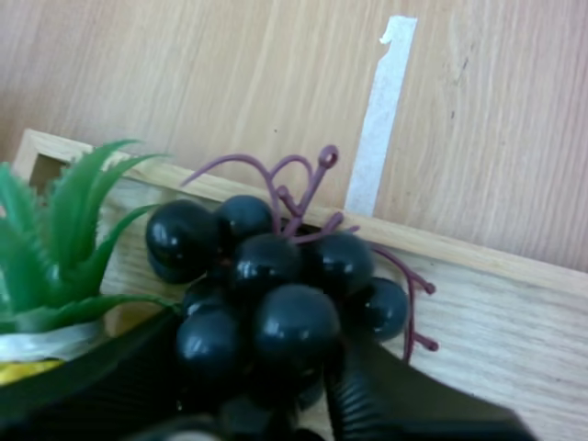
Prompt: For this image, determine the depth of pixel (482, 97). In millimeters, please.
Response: Close to 147mm.

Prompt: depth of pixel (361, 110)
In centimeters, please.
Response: The depth is 14.9cm.

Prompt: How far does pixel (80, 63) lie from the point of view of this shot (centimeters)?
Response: Depth: 15.8cm.

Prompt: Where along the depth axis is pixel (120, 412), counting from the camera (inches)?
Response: Approximately 3.0in.

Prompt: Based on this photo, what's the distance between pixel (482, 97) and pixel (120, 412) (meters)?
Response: Estimated: 0.164m.

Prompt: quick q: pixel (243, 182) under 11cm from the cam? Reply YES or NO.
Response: NO.

